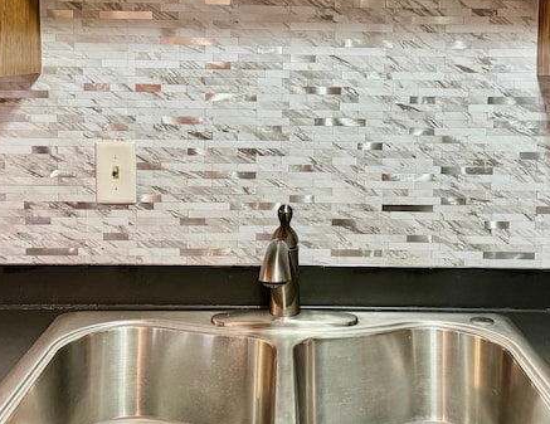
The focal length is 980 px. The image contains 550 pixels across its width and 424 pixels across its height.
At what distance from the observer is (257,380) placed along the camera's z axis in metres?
1.60

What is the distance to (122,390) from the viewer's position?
1675mm

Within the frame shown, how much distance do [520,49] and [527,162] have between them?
0.20 meters

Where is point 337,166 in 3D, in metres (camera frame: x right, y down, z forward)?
(0.11, -0.08, 1.75)

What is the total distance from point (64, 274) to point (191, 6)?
528mm

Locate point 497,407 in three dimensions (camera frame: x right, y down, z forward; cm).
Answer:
(36, 31, 158)

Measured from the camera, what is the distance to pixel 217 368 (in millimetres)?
1652

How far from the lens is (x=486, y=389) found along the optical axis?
1617mm

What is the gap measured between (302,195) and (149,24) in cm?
40

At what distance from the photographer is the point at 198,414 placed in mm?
1665

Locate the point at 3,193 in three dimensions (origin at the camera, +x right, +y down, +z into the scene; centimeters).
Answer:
(-48, -3, 175)

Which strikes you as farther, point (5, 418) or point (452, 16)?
point (452, 16)

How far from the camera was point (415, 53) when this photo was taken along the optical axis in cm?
172

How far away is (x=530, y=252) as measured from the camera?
5.76ft

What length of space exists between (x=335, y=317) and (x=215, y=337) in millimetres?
209

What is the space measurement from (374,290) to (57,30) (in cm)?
72

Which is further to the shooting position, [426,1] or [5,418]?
[426,1]

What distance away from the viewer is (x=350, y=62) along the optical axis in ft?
5.65

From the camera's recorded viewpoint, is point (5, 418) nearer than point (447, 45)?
Yes

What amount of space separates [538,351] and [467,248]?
0.26 m

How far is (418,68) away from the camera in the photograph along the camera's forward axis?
67.8 inches
